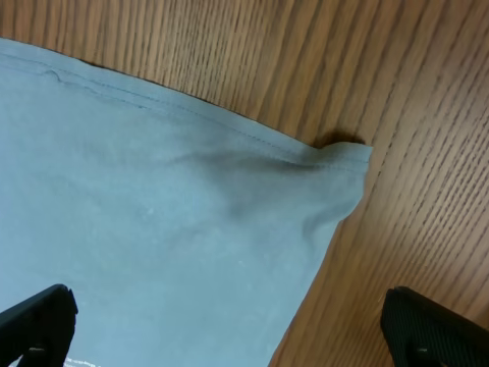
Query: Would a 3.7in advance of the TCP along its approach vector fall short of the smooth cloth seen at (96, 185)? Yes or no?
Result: Yes.
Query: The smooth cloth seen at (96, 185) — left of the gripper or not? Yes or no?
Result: Yes.
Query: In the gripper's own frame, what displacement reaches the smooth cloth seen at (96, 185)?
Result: 3.5in to the left, 0.8in down, 5.0in forward.
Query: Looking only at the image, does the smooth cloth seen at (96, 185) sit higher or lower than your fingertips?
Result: Higher.
